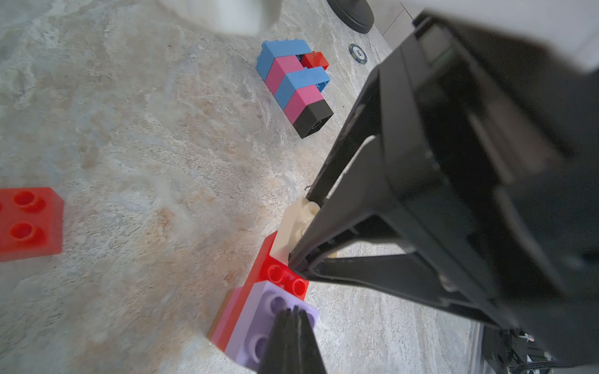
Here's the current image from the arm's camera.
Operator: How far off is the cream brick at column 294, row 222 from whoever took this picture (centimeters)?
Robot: 12 cm
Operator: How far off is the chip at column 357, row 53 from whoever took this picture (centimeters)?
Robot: 42 cm
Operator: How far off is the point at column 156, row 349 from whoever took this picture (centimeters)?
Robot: 14 cm
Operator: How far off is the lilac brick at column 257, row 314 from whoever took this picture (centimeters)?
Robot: 10 cm
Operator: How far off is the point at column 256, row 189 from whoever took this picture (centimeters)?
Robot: 21 cm
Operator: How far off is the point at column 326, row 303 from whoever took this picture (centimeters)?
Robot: 20 cm
